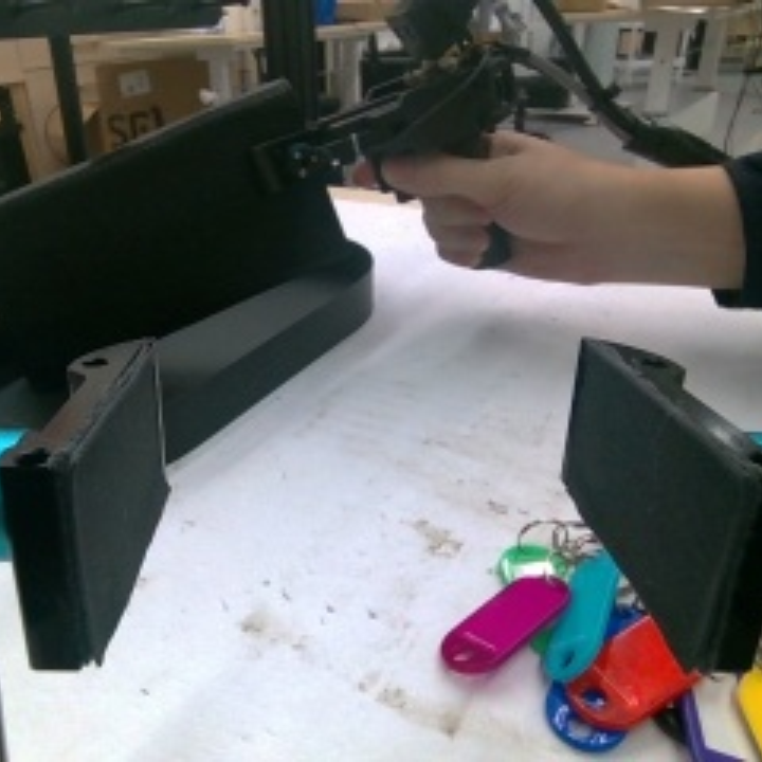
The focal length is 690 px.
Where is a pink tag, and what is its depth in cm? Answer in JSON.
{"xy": [522, 611], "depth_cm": 21.2}
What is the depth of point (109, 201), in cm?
35.2
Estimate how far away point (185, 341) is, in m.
0.423
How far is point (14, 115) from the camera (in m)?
2.572
